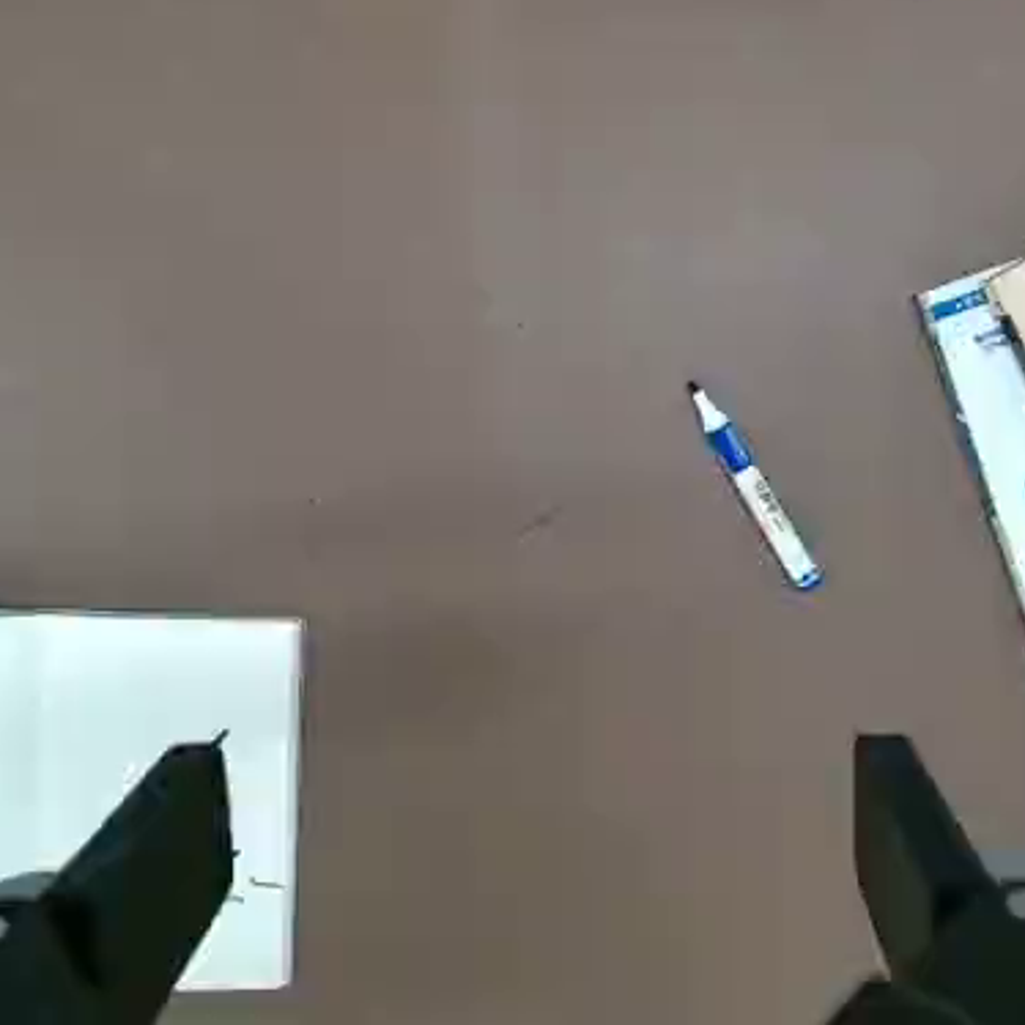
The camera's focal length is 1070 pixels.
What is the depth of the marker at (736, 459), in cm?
61.6
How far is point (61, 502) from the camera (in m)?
0.609
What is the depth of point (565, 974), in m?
0.613
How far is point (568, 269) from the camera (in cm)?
61.7
